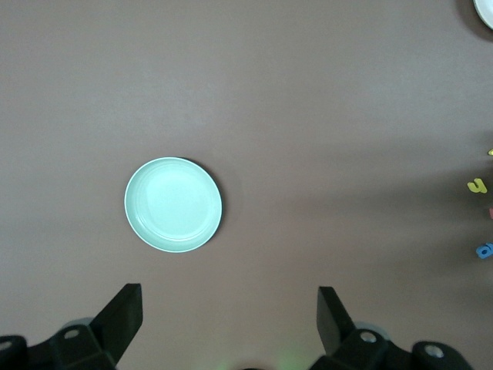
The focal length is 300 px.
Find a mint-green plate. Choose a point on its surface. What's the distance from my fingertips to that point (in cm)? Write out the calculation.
Where the fingertips would meet: at (230, 301), depth ≈ 16.4 cm
Mint-green plate: at (173, 204), depth ≈ 62.4 cm
Ahead = object depth - fingertip depth = 62.4 - 16.4 = 46.0 cm
Right of the fingertips ≈ -14.7 cm
Down from the fingertips ≈ -2.8 cm
Distance = √(ahead² + right² + down²) = √(46.0² + (-14.7)² + (-2.8)²) = 48.4 cm
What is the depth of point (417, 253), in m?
0.628
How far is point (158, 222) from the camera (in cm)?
63.3
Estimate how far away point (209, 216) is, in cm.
62.2
